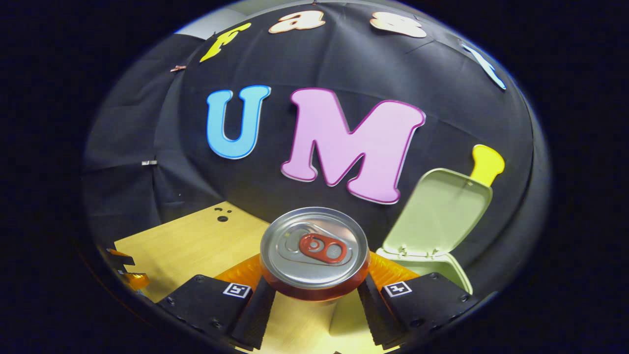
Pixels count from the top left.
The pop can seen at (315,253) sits 75 millimetres from the camera.
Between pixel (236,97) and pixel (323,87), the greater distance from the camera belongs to pixel (236,97).
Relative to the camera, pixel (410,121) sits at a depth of 302 millimetres.
